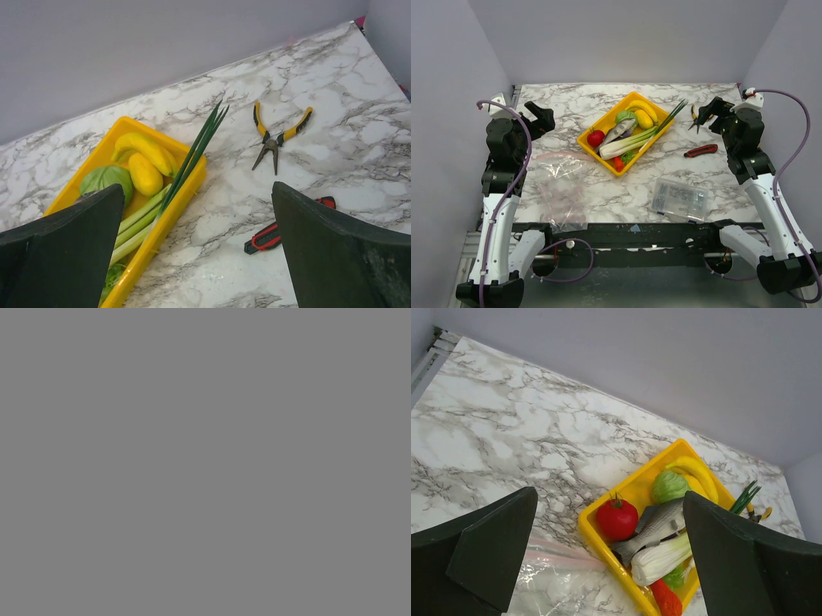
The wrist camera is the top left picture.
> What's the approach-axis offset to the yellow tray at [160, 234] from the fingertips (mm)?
97mm
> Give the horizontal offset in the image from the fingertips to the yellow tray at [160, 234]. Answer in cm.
7.4cm to the left
